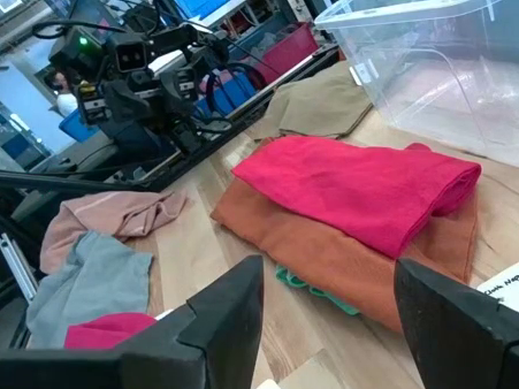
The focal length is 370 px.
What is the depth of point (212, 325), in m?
0.07
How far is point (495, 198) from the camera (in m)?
0.30
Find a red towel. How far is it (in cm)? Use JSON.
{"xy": [373, 190], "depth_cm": 30.4}
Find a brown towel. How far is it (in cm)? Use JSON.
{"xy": [325, 256], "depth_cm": 28.0}
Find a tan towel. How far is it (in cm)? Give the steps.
Location: (120, 213)
Edges: (43, 243), (170, 192)
Size in the image = √((170 - 43)² + (243 - 192)²) = 137 px
Real size ≈ 24.0 cm
Depth = focal length × real size / size in the image = 370 × 24.0 / 137 = 64.8 cm
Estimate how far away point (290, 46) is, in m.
2.59
